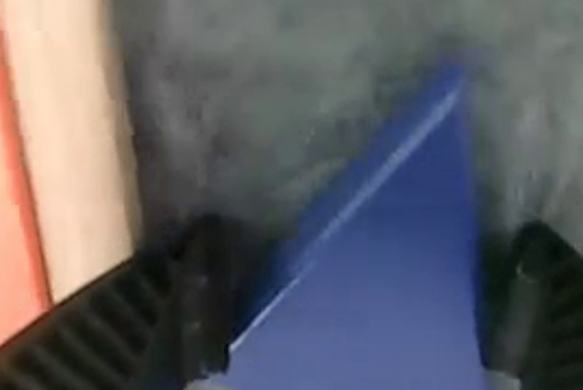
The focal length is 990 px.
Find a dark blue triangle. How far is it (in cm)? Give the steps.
Pixel: (357, 345)
Opposite edges: (247, 307), (475, 295)
Span in pixels = √((475 - 247)² + (307 - 295)²) = 228 px
Physical span ≈ 2.7 cm
Depth = focal length × physical span / span in pixels = 990 × 2.7 / 228 = 11.7 cm
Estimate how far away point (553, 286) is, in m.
0.107
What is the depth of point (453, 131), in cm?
10.6
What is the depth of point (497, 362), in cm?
11.2
